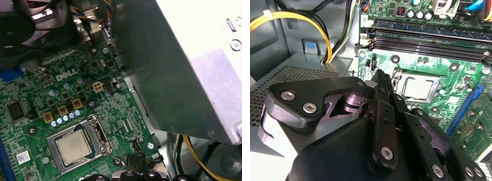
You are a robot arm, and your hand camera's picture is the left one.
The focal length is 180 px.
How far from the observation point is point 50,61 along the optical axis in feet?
0.740

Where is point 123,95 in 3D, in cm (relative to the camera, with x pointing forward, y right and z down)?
(22.3, 0.4, 0.7)

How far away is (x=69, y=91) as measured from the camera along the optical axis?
0.722ft

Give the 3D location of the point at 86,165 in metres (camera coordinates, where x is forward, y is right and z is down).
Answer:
(0.206, -0.040, 0.088)

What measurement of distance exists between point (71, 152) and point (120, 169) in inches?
2.35

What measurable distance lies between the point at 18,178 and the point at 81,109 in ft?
0.338

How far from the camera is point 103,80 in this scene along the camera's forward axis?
0.737 ft

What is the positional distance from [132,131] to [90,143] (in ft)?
0.169

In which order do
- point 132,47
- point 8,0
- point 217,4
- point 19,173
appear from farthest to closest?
point 19,173, point 132,47, point 8,0, point 217,4

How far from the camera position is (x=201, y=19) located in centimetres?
8.7

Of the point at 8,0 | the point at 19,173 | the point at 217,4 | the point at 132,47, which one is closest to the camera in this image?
the point at 217,4

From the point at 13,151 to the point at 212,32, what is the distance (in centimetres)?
23.0

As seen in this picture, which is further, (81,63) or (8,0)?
(81,63)

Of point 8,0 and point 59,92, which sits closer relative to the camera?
point 8,0

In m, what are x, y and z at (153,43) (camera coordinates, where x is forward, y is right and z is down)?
(0.114, 0.021, -0.030)

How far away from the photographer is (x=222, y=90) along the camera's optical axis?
0.082 meters

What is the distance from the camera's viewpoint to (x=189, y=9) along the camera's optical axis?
0.088 meters

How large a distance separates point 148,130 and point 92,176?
12.6cm

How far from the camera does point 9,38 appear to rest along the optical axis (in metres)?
0.132

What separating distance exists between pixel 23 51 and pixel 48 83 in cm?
5.9

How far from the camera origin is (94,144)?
0.681 feet

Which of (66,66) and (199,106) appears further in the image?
(66,66)

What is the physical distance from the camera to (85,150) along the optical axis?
0.204 m
